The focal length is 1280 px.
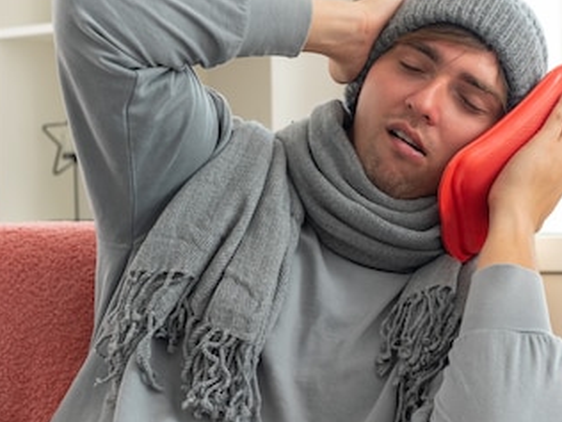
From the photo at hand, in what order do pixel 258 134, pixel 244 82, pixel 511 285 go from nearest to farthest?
pixel 511 285
pixel 258 134
pixel 244 82

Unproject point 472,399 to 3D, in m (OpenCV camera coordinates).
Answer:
(0.20, 0.19, 1.31)

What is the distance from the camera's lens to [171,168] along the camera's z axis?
1.51 metres

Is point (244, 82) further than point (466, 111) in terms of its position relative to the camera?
Yes

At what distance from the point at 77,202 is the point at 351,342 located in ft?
5.74

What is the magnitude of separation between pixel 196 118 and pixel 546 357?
1.62 feet

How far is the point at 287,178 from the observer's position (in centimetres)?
159

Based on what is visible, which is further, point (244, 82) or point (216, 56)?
point (244, 82)

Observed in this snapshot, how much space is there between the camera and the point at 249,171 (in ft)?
5.10

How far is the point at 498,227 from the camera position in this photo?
1.43 m

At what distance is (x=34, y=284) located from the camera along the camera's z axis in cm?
166

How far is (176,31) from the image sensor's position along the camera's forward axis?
1.45 m

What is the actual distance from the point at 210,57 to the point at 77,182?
1.70 meters

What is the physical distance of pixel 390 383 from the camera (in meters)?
1.43

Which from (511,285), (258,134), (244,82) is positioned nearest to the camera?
(511,285)

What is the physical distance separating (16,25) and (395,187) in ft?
5.65

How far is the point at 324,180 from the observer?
1549 mm

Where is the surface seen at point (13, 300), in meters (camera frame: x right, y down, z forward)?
(-0.35, 0.11, 1.65)

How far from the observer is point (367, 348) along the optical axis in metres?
1.48

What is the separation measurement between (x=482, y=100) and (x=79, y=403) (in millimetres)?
601

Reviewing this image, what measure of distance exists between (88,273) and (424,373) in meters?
0.50

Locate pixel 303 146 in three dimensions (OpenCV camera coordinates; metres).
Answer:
(0.03, -0.08, 1.60)

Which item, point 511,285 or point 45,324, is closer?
point 511,285
